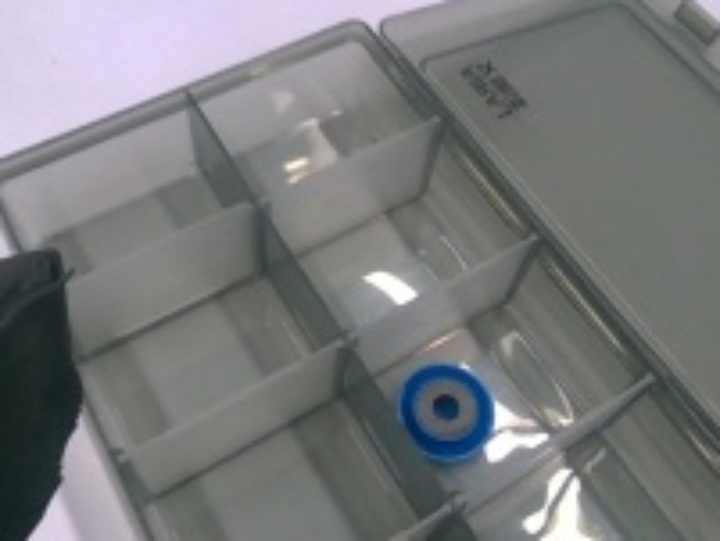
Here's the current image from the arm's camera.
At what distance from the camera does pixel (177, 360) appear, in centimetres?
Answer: 24.0cm
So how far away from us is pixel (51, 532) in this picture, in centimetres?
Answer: 21.4cm
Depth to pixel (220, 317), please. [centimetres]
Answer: 24.8cm
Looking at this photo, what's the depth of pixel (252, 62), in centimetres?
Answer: 24.8cm
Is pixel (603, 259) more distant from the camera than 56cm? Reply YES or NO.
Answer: NO
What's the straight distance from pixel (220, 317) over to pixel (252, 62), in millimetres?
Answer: 82mm
